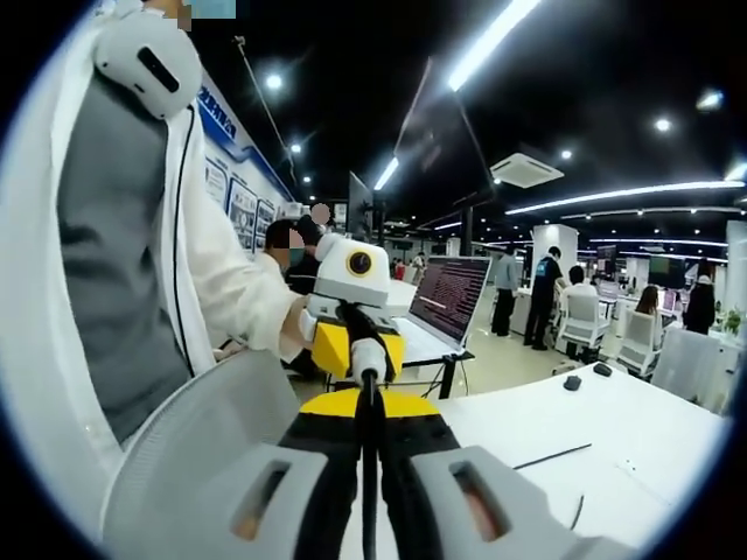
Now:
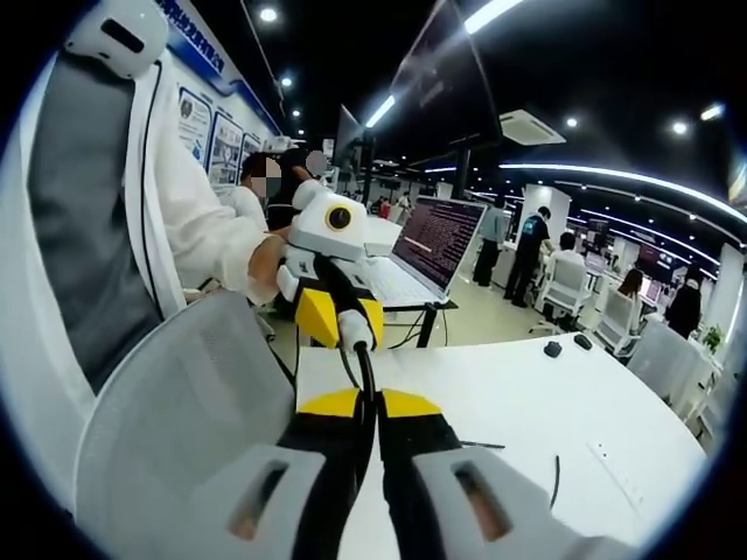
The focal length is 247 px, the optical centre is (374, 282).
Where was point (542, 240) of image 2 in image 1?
[555, 280]
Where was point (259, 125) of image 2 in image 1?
[272, 191]
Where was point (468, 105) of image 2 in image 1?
[464, 165]
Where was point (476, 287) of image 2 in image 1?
[496, 338]
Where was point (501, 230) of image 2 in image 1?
[514, 277]
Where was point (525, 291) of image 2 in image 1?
[544, 333]
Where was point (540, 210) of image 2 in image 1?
[551, 250]
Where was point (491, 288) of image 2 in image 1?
[511, 337]
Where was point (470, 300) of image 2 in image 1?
[491, 351]
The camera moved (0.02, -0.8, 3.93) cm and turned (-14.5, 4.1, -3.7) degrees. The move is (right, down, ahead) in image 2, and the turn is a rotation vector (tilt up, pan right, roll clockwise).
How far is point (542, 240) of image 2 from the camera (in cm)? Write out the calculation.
Match in image 1: (555, 280)
Lens distortion: too large to triangulate
Depth: about 286.4 cm
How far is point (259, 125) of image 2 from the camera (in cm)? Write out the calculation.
Match in image 1: (272, 191)
Lens distortion: too large to triangulate
Depth: about 256.4 cm
